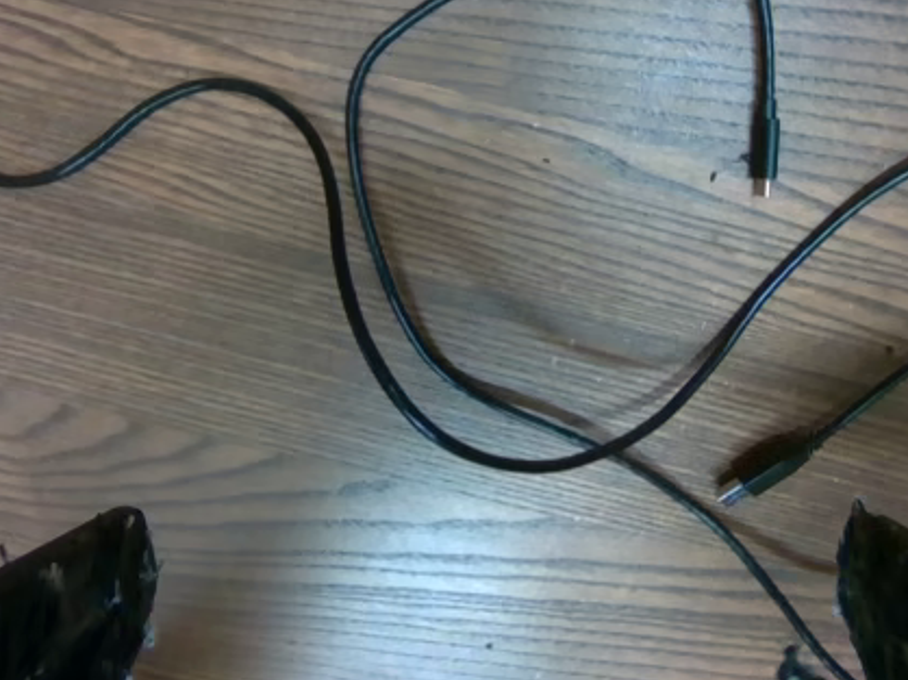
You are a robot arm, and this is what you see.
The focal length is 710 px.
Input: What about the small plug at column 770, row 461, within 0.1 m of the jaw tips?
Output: No
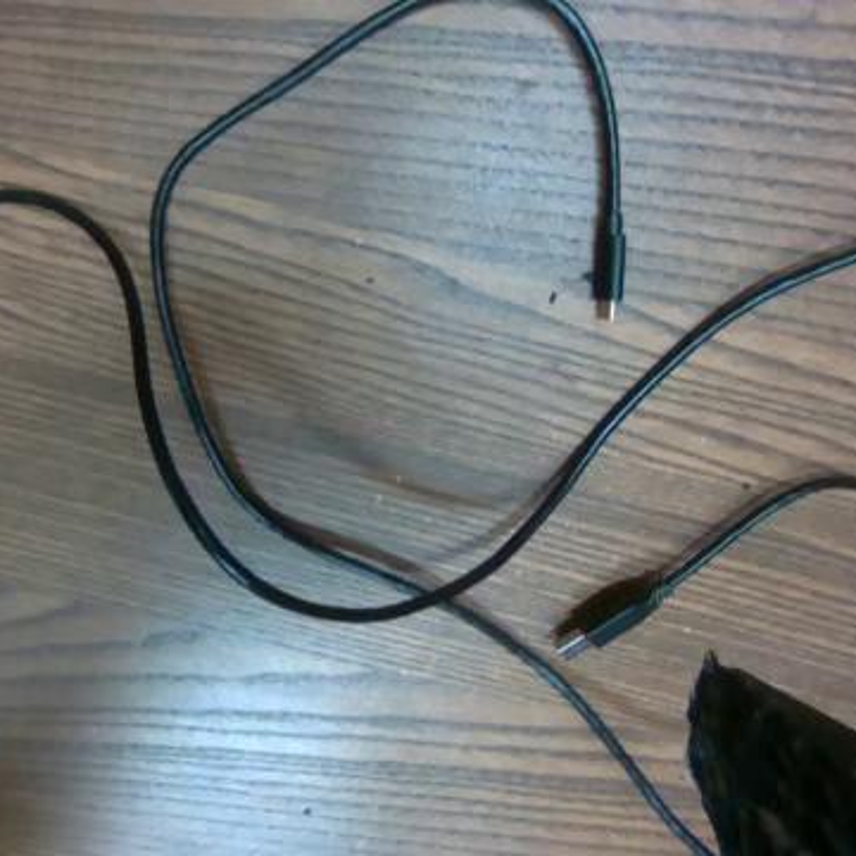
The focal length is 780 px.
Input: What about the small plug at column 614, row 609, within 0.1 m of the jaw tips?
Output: No
